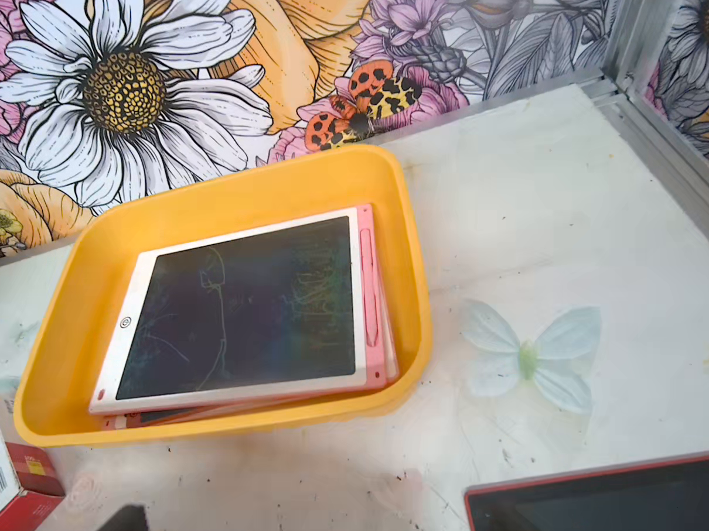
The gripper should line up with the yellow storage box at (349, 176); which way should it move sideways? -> right
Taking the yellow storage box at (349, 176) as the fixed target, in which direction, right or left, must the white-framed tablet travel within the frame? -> right
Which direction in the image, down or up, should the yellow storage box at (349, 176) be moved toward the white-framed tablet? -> down
